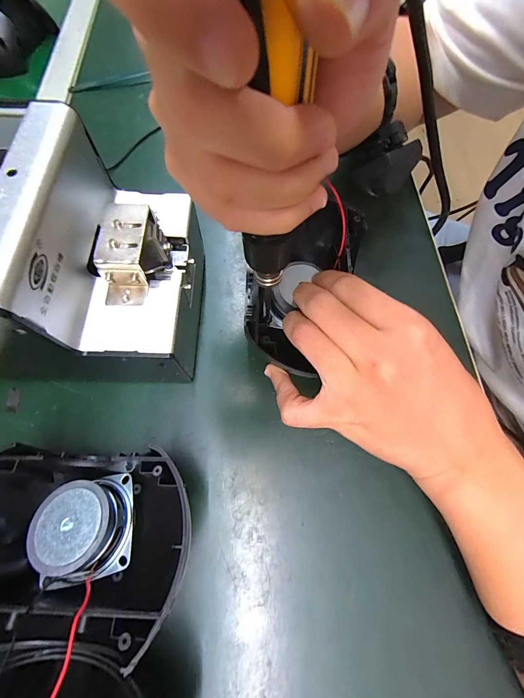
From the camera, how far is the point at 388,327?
162mm

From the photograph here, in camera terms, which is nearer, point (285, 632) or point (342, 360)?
point (342, 360)

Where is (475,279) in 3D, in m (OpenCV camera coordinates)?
(0.225, -0.078, 0.333)

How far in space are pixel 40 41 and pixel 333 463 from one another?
665 mm

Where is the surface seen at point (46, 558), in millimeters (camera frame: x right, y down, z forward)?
(-112, 105, 181)

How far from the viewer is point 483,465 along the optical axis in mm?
178

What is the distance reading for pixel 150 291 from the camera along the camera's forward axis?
198mm

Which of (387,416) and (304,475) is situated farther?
(304,475)

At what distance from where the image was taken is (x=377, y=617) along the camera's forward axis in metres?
0.226

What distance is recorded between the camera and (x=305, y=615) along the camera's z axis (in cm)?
22.4

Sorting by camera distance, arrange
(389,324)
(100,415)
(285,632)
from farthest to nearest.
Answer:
(100,415) > (285,632) > (389,324)

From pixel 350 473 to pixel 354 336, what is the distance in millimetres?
124

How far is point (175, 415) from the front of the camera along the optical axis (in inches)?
10.02

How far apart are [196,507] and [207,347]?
0.379 ft

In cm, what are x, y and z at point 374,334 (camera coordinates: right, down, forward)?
(5.6, -0.9, 16.0)

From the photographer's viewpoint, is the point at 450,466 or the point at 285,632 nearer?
the point at 450,466

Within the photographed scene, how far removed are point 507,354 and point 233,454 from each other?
0.815 ft

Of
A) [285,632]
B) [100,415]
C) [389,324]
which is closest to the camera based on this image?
[389,324]

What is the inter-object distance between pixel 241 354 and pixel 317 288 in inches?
4.20

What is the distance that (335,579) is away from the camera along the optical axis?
231 mm

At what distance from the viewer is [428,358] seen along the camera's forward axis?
0.527 ft

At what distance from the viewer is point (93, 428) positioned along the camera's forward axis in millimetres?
251

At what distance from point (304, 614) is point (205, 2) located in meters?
0.287
